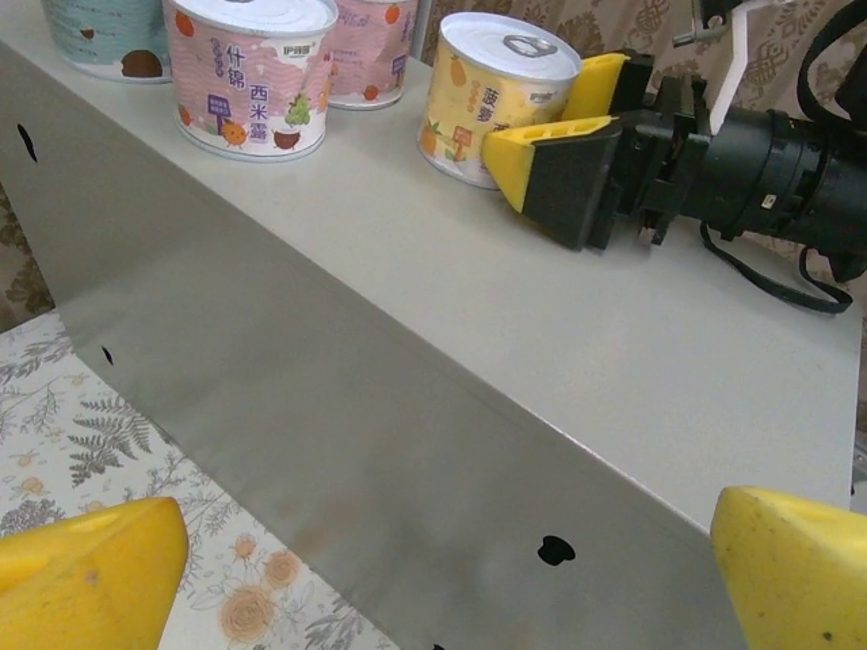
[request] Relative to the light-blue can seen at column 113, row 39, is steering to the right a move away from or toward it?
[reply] Away from.
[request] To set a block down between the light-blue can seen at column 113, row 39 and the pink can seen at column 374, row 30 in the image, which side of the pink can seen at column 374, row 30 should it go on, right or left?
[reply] Left.
